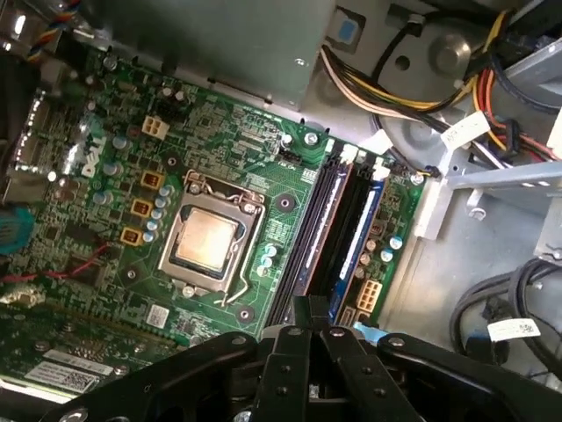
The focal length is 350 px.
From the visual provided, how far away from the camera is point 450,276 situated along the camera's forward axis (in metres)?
0.242

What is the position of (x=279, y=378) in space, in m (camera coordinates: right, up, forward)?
(0.000, -0.042, 0.089)

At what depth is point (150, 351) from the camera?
0.196m

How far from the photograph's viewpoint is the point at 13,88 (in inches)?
5.95

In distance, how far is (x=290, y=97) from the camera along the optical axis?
0.202 metres

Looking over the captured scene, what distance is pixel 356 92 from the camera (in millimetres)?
212

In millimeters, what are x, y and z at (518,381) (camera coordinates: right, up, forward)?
(61, -43, 89)

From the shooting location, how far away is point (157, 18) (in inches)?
6.32

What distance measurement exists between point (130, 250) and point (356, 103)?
16.7cm

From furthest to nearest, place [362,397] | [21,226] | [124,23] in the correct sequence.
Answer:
[21,226] > [124,23] > [362,397]

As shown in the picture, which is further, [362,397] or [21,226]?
[21,226]

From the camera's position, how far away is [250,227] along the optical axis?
0.702 feet

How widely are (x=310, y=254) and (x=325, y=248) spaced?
0.69 inches

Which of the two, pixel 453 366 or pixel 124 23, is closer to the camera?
pixel 453 366

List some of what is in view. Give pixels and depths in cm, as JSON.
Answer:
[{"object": "motherboard", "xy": [219, 132], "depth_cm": 21.5}]

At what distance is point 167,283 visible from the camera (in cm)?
21.8

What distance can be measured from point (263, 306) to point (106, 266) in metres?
0.102

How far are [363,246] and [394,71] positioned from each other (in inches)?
4.74
